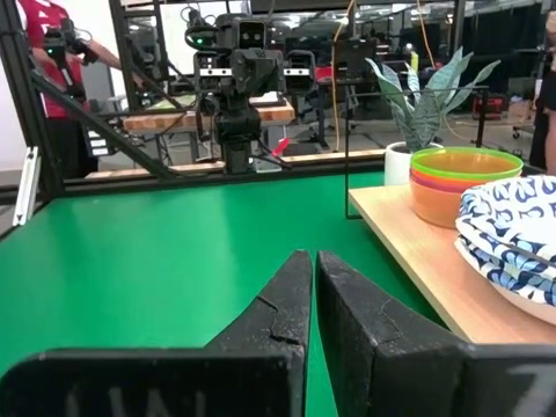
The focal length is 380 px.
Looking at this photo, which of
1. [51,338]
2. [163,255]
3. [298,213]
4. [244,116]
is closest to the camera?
[51,338]

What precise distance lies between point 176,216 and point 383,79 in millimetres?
403

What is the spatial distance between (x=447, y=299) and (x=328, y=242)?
0.20m

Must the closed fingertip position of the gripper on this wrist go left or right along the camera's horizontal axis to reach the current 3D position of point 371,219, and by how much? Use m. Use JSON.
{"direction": "right", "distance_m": 0.098}

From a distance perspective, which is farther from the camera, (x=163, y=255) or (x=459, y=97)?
(x=459, y=97)

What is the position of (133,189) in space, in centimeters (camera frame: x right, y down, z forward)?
(-29.2, -3.9, 76.8)

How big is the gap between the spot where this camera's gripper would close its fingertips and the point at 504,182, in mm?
310

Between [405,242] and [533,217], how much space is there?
0.12 m

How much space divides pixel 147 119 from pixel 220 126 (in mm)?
1811

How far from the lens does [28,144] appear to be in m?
0.73

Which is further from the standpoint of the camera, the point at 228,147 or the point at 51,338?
the point at 228,147

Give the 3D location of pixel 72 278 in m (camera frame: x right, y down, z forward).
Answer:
(-0.245, 0.084, 0.451)

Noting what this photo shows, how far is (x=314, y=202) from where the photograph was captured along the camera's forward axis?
0.62m

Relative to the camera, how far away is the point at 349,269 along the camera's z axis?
92 mm

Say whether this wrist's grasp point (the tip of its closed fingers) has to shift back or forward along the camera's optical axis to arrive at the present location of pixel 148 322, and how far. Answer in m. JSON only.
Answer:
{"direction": "forward", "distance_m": 0.258}

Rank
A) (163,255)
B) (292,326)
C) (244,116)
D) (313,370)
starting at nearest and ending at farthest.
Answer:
(292,326)
(313,370)
(163,255)
(244,116)

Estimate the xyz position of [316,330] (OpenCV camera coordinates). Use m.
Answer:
(0.034, 0.108, 0.333)

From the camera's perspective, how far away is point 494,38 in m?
4.16

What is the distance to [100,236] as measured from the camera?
0.56 m

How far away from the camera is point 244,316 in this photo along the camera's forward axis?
0.07m

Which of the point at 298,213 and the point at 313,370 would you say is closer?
the point at 313,370

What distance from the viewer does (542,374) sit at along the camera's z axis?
0.115ft

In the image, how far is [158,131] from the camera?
237.2cm

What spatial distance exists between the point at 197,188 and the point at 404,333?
2.320 ft

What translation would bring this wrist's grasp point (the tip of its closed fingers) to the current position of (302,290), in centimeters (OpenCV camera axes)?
(-0.7, -0.2, -2.9)

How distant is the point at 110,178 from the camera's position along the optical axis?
801 millimetres

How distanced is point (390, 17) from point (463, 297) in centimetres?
410.4
